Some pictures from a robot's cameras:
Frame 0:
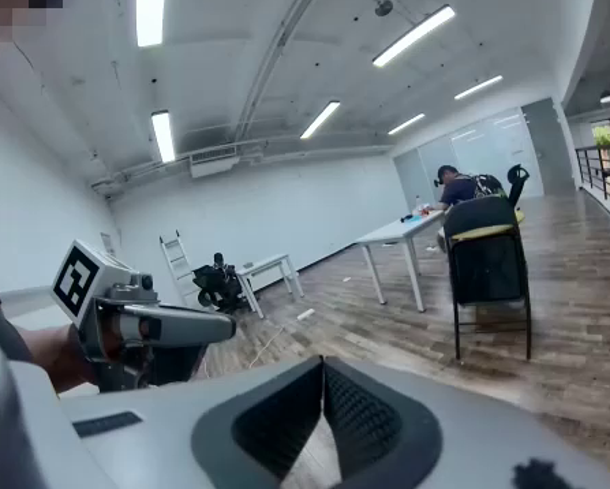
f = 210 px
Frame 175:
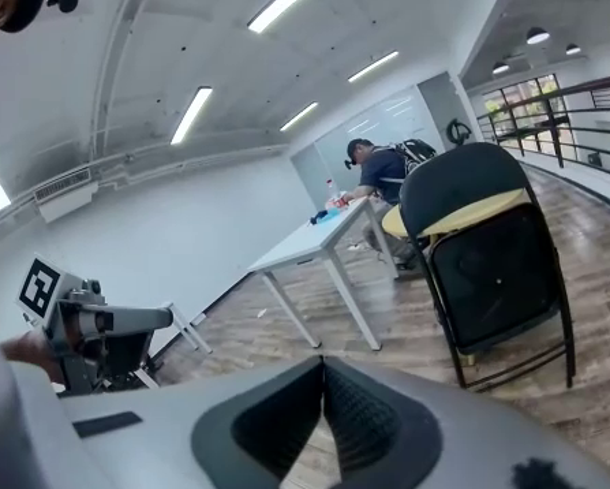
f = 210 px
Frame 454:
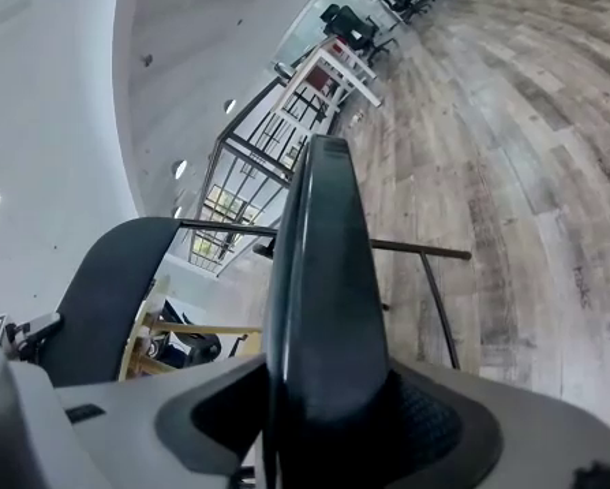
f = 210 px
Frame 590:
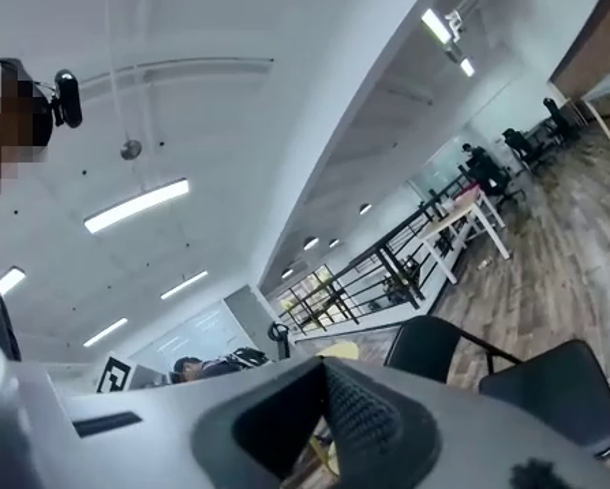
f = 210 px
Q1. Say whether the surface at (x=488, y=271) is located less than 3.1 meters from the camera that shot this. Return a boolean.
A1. True

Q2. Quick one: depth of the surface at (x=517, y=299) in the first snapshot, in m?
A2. Approx. 0.77 meters.

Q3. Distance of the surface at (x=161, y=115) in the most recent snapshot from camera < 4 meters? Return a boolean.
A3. True

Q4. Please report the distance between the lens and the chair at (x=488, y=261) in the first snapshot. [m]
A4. Approx. 0.92 meters.

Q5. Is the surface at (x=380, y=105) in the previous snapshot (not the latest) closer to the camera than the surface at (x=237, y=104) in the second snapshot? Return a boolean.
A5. True

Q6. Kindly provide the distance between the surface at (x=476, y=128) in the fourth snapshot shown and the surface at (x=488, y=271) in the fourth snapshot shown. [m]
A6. Approx. 5.00 meters.

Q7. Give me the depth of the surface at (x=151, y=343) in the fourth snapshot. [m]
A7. Approx. 4.31 meters.

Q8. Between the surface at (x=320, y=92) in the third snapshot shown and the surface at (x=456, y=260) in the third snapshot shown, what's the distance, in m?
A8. Approx. 3.09 meters.

